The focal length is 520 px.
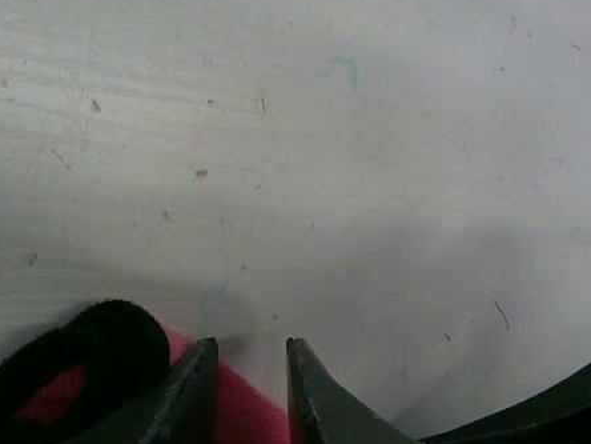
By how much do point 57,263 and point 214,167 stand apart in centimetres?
5.0

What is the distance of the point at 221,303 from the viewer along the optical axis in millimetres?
153

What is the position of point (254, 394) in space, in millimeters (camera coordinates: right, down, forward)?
(-12, 52, 153)

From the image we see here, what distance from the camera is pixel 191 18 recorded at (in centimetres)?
14.1

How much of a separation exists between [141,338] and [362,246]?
89 mm

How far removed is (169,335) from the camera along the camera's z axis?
14.1 cm

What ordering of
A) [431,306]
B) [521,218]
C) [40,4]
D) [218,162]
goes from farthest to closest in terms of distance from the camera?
[521,218], [431,306], [218,162], [40,4]

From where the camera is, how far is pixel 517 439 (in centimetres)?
16.3

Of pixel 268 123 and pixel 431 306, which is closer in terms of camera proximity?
pixel 268 123

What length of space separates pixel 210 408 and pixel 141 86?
85mm

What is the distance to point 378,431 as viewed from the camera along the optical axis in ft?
0.268

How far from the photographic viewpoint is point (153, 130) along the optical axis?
0.449ft

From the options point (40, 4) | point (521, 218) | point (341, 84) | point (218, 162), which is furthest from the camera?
point (521, 218)

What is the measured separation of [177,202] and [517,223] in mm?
181

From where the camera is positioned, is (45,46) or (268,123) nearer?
(45,46)

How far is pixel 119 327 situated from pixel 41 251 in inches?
1.03

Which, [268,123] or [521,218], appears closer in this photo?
[268,123]

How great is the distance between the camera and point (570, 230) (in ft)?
0.966

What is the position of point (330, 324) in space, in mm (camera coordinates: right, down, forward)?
(12, 36, 183)

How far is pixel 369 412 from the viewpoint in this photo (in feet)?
0.299

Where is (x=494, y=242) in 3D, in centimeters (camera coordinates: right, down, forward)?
(9.3, 1.0, 24.6)

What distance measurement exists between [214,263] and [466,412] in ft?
0.530

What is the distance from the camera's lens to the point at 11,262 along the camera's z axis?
0.382 feet
